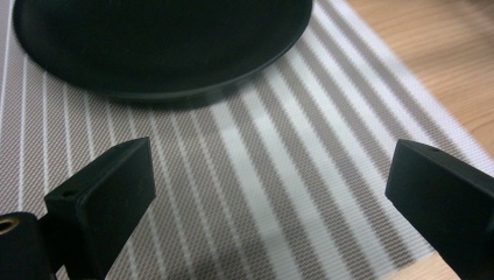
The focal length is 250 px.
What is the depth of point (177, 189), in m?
0.141
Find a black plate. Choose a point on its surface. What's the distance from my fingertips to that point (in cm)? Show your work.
Where the fingertips would meet: pixel (268, 157), depth ≈ 11.4 cm
Black plate: pixel (148, 49), depth ≈ 18.6 cm
Ahead = object depth - fingertip depth = 18.6 - 11.4 = 7.2 cm
Right of the fingertips ≈ -8.3 cm
Down from the fingertips ≈ -7.4 cm
Straight-line distance = √(ahead² + right² + down²) = √(7.2² + (-8.3)² + (-7.4)²) = 13.2 cm
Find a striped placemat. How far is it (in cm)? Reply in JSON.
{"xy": [272, 209], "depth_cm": 13.7}
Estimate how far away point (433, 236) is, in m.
0.072
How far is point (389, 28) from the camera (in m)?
0.212
